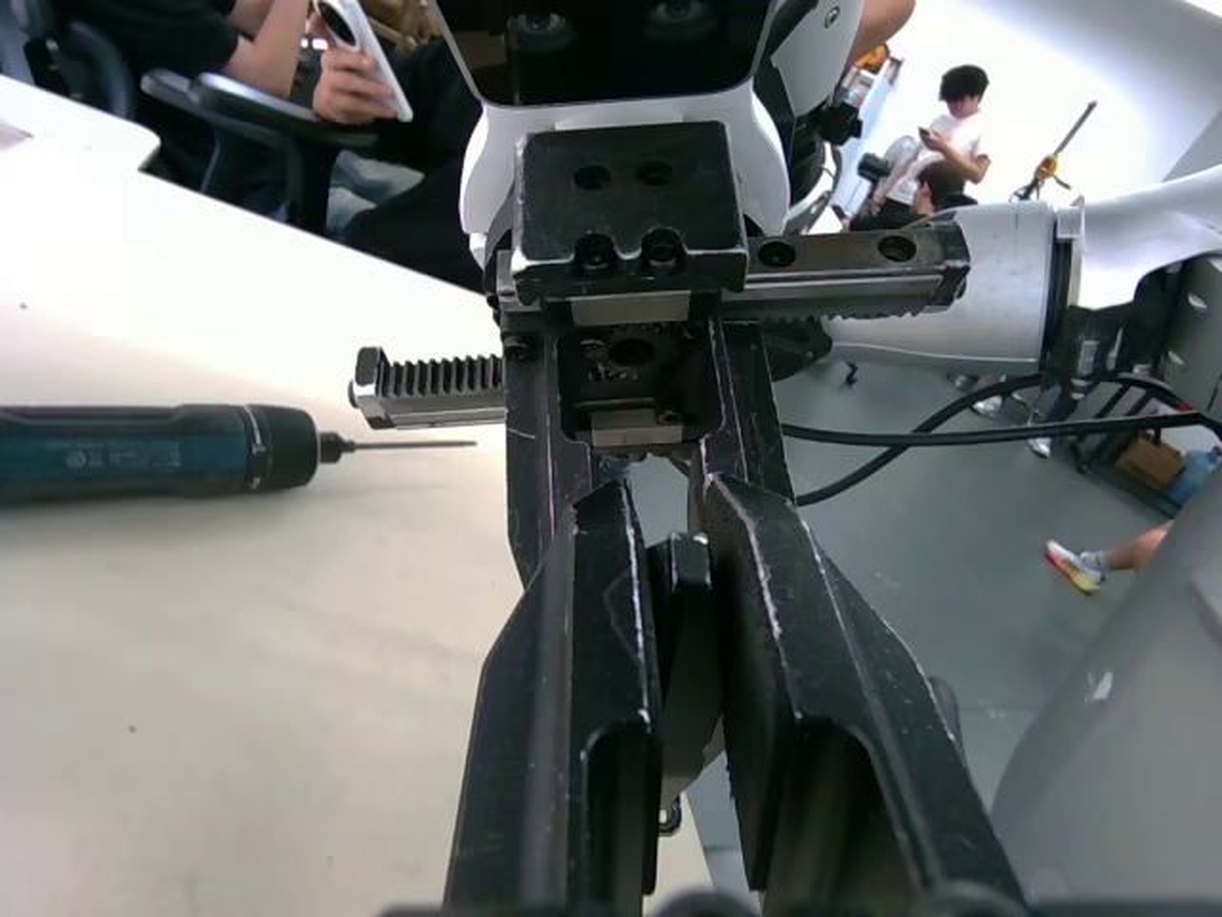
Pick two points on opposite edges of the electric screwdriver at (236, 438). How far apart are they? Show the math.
Real size ~ 3.6 cm
Edge pixels: (236, 405), (237, 491)
Apparent size = sqrt((237 - 236)**2 + (491 - 405)**2) = 86 px
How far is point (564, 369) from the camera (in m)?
0.132
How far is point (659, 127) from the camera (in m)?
0.118
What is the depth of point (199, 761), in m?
0.223
